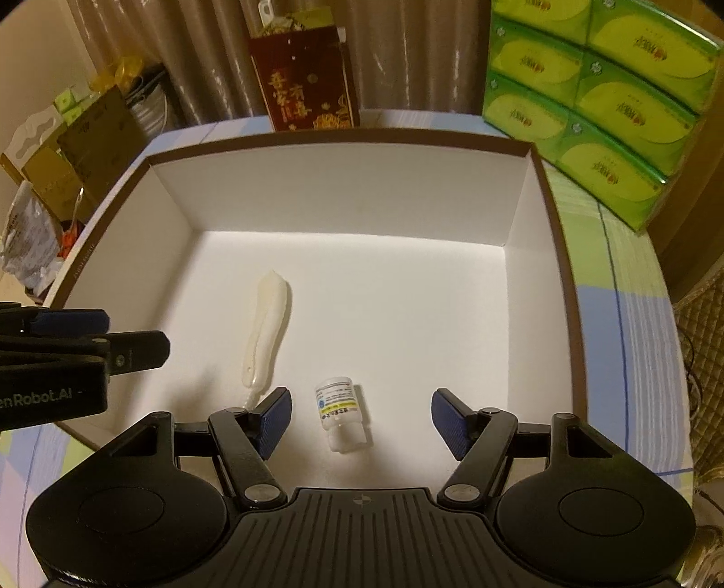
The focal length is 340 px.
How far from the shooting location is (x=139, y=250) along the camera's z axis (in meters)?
0.278

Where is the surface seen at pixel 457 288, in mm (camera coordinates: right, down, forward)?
(80, -5, 281)

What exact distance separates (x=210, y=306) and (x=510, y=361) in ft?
0.875

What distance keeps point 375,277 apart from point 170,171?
0.740ft

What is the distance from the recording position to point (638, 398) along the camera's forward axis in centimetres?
20.7

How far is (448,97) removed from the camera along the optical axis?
118.4cm

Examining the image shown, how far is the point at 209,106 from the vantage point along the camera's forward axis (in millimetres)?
1280

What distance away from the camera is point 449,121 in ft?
1.424

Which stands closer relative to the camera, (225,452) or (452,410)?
(225,452)

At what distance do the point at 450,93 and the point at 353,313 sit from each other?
1261 millimetres

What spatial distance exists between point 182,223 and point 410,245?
248mm

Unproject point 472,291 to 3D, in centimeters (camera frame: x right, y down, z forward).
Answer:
(9.3, -0.2, 27.8)

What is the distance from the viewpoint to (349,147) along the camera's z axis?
0.240 metres

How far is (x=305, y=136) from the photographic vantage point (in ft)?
0.785

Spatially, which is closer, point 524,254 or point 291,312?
point 524,254

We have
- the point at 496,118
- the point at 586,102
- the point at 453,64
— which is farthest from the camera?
the point at 453,64

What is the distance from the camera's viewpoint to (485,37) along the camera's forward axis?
3.042 ft

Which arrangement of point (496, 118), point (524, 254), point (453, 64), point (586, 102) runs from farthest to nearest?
point (453, 64) → point (496, 118) → point (586, 102) → point (524, 254)

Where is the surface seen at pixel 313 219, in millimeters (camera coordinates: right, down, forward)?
(-45, -70, 314)

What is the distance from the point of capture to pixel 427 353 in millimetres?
254

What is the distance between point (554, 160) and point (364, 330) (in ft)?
1.028

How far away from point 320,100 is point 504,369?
0.344 meters

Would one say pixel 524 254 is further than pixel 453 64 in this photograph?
No
